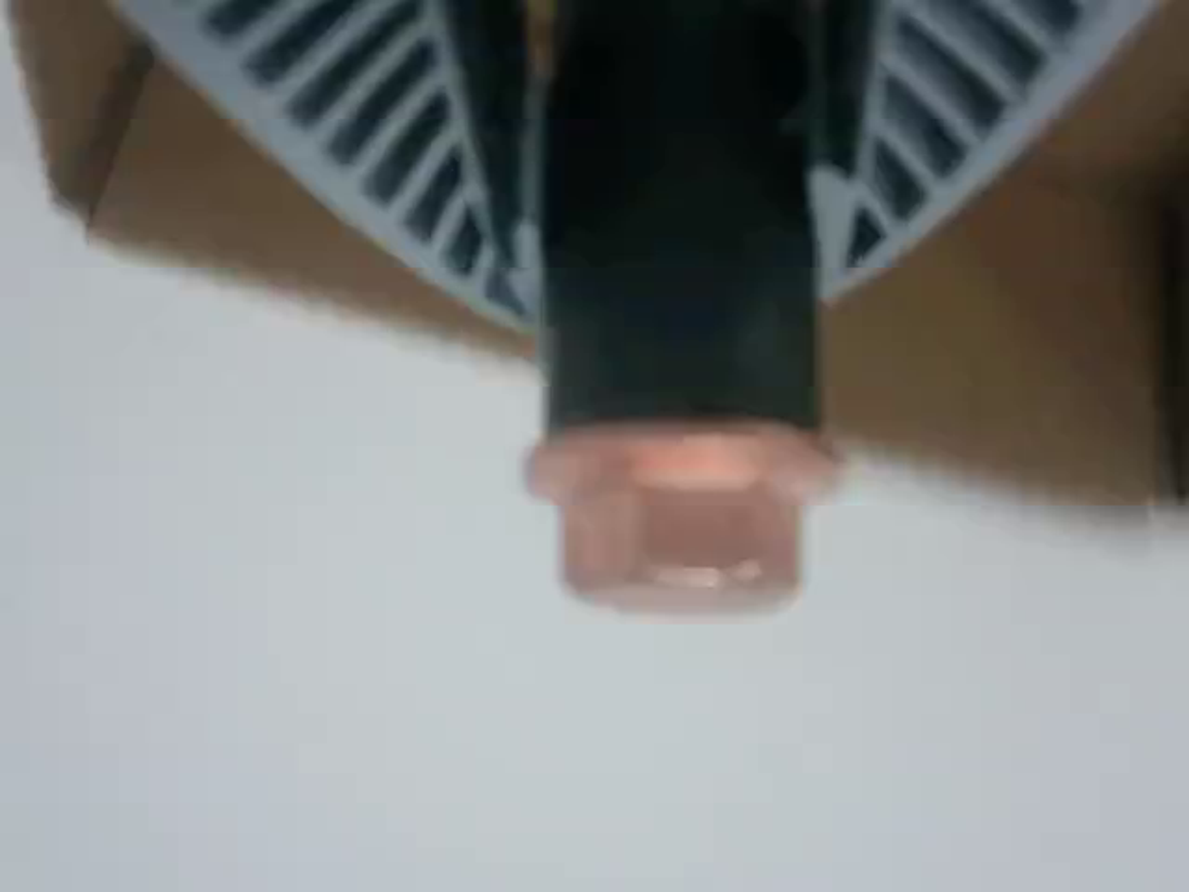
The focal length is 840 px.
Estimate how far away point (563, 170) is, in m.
0.125
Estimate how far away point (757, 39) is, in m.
0.122
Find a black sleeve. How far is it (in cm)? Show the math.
Location: (680, 242)
Endpoints: (543, 214), (810, 214)
Size in pixels = 810 - 543 = 267 px
Real size: about 4.0 cm
Depth = focal length * real size / size in pixels = 840 * 4.0 / 267 = 12.6 cm
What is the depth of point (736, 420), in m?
0.110
